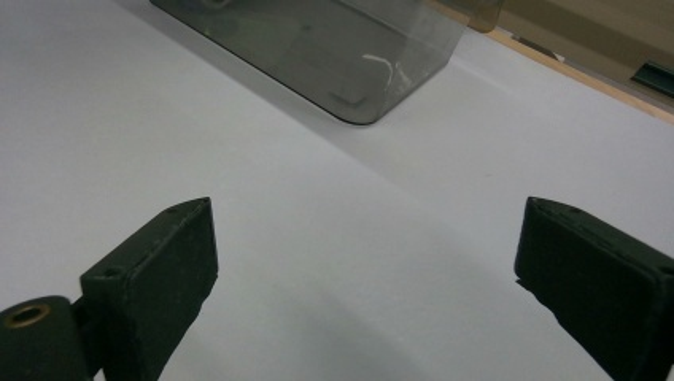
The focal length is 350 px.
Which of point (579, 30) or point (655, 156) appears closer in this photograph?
point (655, 156)

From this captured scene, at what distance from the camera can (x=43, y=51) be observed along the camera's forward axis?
0.701 ft

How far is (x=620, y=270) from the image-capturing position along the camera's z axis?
0.066 m

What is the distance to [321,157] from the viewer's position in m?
0.203

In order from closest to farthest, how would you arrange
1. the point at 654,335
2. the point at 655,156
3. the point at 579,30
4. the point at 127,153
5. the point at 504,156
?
the point at 654,335, the point at 127,153, the point at 504,156, the point at 655,156, the point at 579,30

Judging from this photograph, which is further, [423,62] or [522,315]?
[423,62]

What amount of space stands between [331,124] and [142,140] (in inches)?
4.35

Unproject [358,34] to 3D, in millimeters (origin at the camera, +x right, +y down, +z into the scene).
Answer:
(14, -93, 204)

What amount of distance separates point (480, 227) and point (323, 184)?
0.092 meters

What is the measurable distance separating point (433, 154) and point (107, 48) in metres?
0.229

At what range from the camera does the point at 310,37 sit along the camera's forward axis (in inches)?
8.23

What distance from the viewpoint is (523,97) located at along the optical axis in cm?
30.5

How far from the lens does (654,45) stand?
3.421ft

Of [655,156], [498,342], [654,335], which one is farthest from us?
[655,156]

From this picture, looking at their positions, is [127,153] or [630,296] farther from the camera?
[127,153]

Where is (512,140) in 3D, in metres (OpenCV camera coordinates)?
(0.133, -0.038, 0.258)

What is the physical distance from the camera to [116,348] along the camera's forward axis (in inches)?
2.41

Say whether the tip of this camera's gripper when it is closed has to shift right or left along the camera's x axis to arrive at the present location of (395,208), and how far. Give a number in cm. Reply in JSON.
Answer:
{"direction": "right", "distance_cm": 2.4}

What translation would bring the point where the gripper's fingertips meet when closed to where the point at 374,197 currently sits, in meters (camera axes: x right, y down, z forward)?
(0.012, -0.005, 0.079)

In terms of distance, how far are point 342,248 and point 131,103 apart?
149 millimetres

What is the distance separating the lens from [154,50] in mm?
239

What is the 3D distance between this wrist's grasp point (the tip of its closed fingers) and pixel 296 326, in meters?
0.058

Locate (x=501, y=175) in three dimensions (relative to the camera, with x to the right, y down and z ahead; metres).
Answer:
(0.110, -0.011, 0.228)

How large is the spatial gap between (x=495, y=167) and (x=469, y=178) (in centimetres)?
2.7

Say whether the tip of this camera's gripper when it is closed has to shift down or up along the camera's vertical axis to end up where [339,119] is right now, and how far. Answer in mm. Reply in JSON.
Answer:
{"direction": "up", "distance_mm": 56}

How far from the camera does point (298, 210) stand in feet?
0.576

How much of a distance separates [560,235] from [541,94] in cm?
29.1
